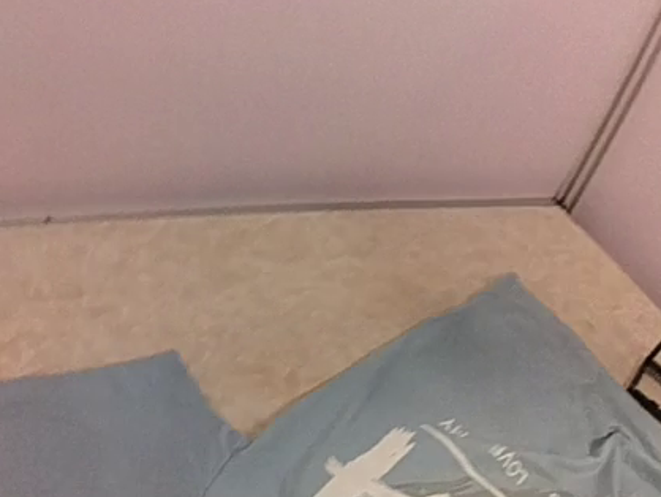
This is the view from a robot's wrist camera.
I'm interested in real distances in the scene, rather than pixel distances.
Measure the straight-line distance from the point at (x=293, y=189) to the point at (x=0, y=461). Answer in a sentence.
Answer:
The actual distance between the point at (x=293, y=189) and the point at (x=0, y=461) is close to 43.2 cm.
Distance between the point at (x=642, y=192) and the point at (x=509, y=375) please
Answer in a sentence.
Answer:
The vector from the point at (x=642, y=192) to the point at (x=509, y=375) has a length of 48.4 cm.
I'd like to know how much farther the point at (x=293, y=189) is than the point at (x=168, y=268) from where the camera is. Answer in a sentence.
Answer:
From the camera, the point at (x=293, y=189) is more distant than the point at (x=168, y=268) by 14.8 cm.
